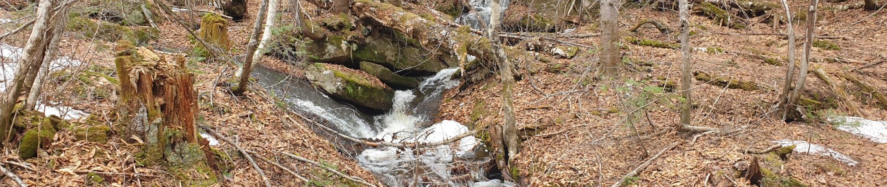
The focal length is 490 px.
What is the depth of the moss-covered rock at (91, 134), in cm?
409.8
